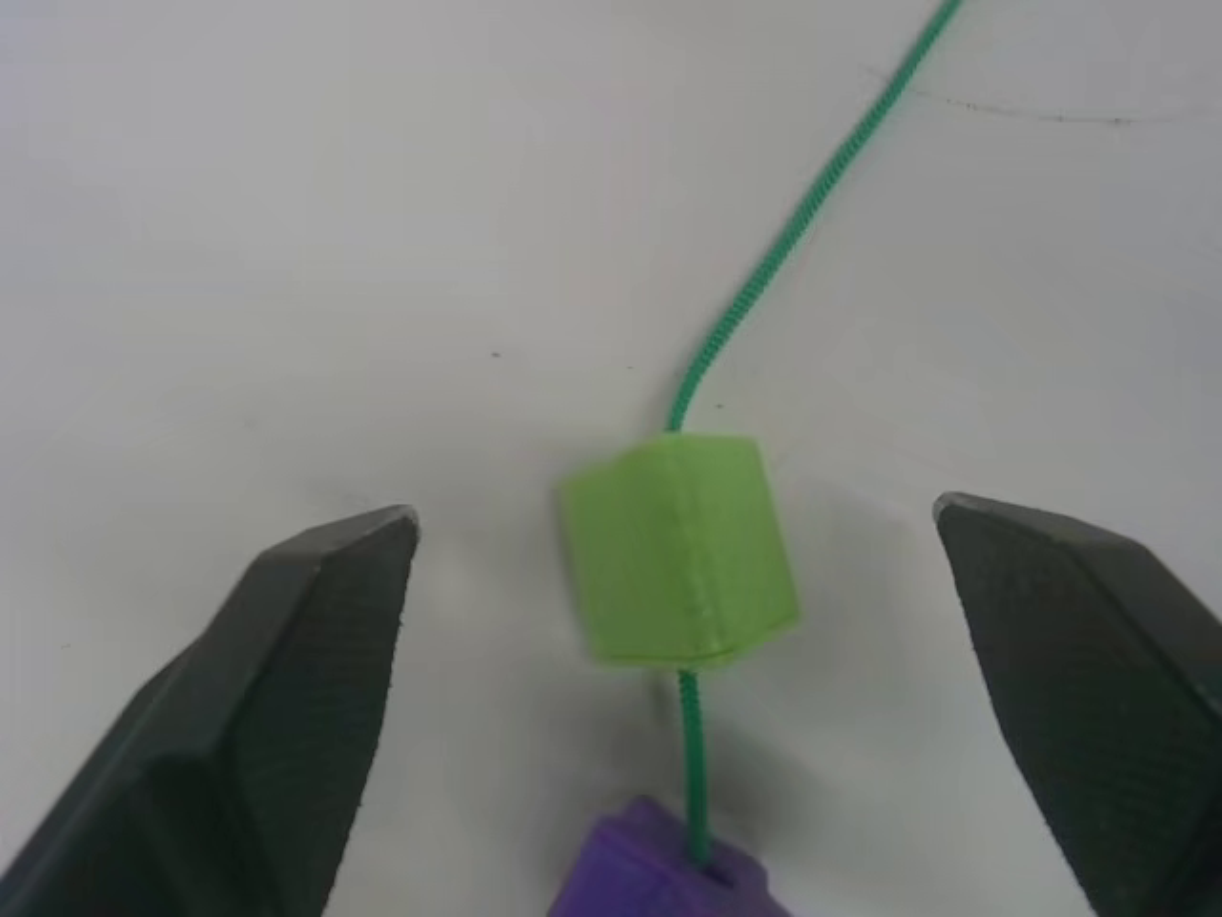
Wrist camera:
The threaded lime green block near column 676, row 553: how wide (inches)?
1 in

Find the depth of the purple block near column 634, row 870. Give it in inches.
3 in

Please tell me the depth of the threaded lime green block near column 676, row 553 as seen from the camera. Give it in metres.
0.09 m

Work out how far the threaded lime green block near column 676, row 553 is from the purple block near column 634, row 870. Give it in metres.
0.04 m

